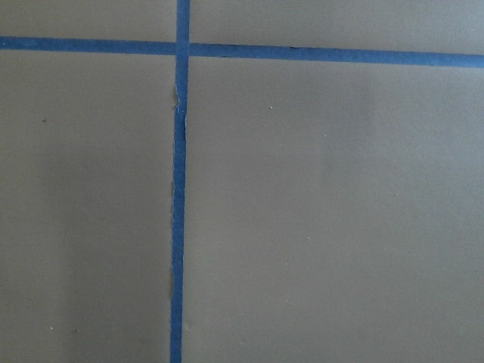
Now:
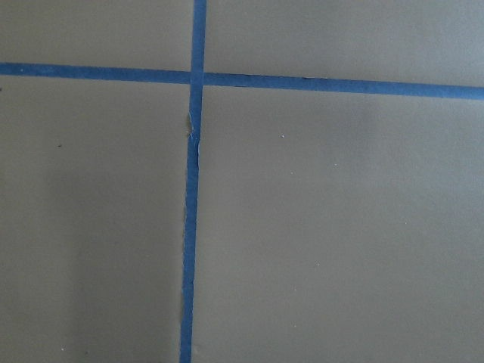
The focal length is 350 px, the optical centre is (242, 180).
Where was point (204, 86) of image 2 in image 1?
[190, 57]
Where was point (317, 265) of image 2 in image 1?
[308, 238]
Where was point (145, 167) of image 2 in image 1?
[131, 141]
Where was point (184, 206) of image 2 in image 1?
[172, 181]
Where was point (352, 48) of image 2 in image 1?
[339, 16]
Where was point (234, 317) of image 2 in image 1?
[224, 292]
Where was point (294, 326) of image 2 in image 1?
[286, 301]
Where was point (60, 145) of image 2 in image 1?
[44, 120]
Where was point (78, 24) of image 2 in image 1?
out of view
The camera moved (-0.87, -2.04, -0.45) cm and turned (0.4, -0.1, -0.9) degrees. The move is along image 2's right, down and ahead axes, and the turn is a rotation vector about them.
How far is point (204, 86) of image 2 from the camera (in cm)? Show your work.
Same point in image 1: (190, 57)
Lens distortion: small
With the camera's turn undone = (190, 57) rotated by (-0.4, 0.1, 0.9) degrees = (193, 59)
Shift in y = 59 - 86 = -27 px
Pixels from centre = 59 - 180 = -121 px
Depth = (focal length * move down - pixels from centre * move ahead) / shift = (350 * (-2.04) - (-121) * (-0.45)) / (-27) = (-714 - 54.45) / (-27) = -768.45 / (-27) = 28.5 cm
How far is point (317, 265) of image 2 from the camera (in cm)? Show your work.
Same point in image 1: (308, 238)
Lens distortion: small
With the camera's turn undone = (308, 238) rotated by (-0.4, 0.1, 0.9) degrees = (308, 242)
Shift in y = 242 - 265 = -23 px
Pixels from centre = 242 - 180 = 62 px
Depth = (focal length * move down - pixels from centre * move ahead) / shift = (350 * (-2.04) - 62 * (-0.45)) / (-23) = (-714 - (-27.9)) / (-23) = -686.1 / (-23) = 29.8 cm
